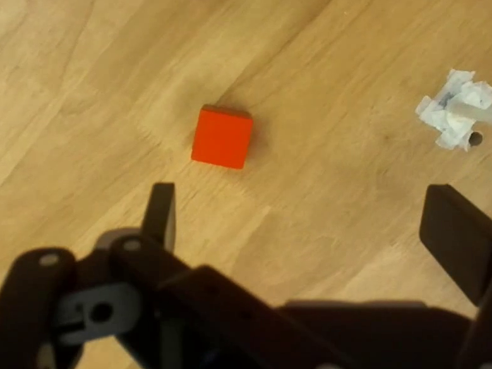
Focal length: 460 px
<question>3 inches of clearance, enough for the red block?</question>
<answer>yep</answer>
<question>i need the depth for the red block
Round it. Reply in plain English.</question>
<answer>11 inches or so.</answer>
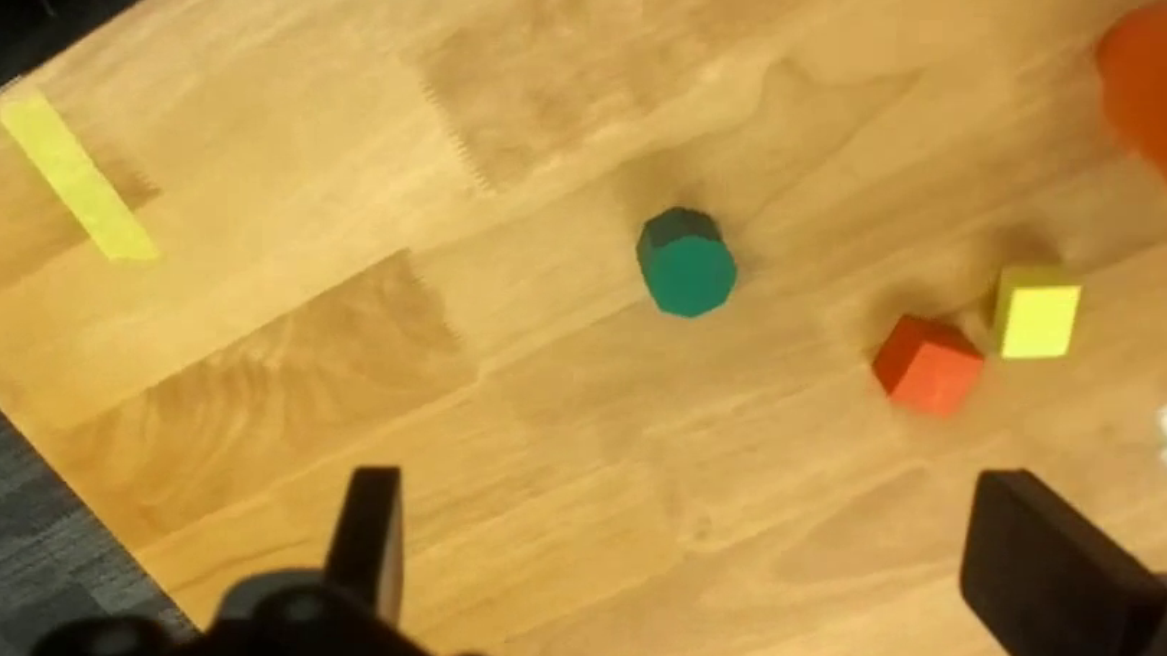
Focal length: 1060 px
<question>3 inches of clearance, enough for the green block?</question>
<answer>yep</answer>
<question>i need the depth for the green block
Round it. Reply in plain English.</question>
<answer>18 inches or so.</answer>
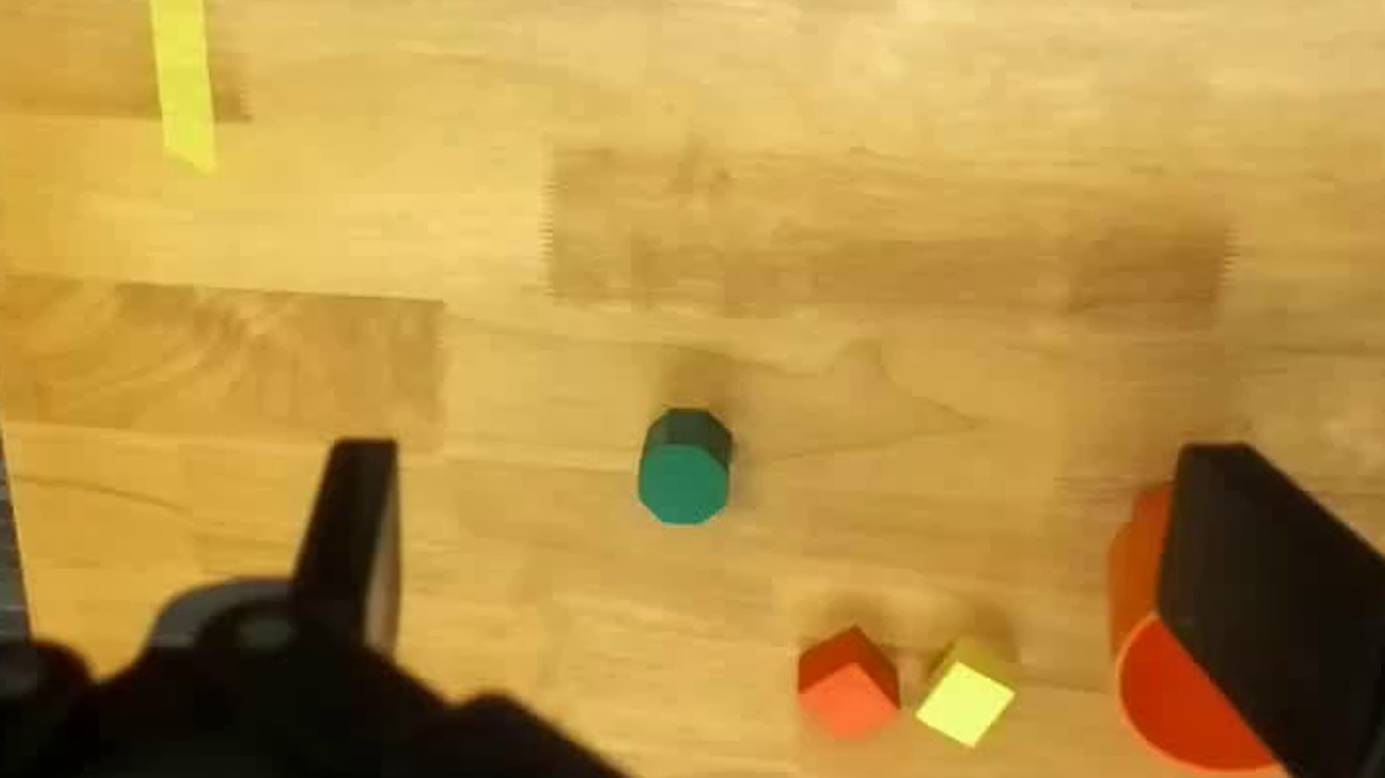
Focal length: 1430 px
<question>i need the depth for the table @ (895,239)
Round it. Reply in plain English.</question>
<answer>23 inches or so.</answer>
